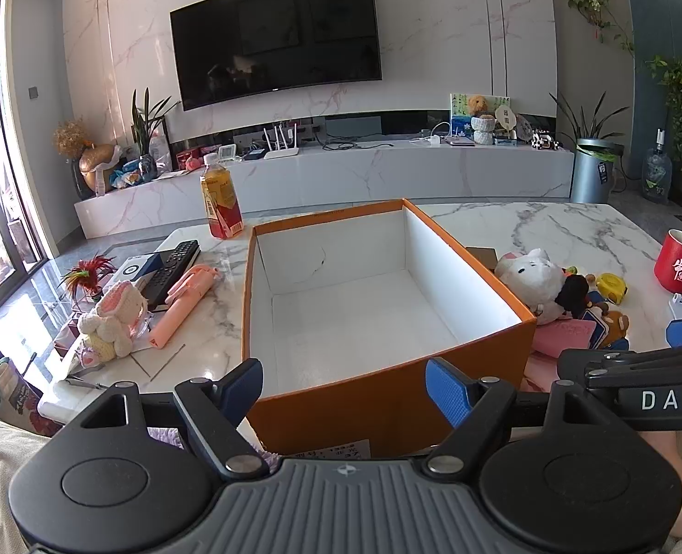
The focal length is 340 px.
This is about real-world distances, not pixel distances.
Prompt: Please compute the straight-line distance between pixel [488, 423] and pixel [292, 209].
Response: Approx. 75.7 inches.

Prompt: Quick one: depth of pixel [465, 237]?
Response: Approx. 23.4 inches.

Prompt: What depth does the camera see pixel [447, 223] at?
Response: Approx. 25.5 inches.

Prompt: Looking at this photo, what's the depth of pixel [301, 91]?
Response: Approx. 71.0 inches.

Prompt: Depth reading at pixel [292, 209]?
Response: Approx. 75.7 inches.

Prompt: From where this photo was taken, how far away is pixel [488, 423]?
Response: Approx. 2.9 inches.

Prompt: Tell me the distance from the viewpoint to pixel [141, 318].
Response: Approx. 17.0 inches.

Prompt: depth of pixel [164, 302]
Response: Approx. 19.4 inches.

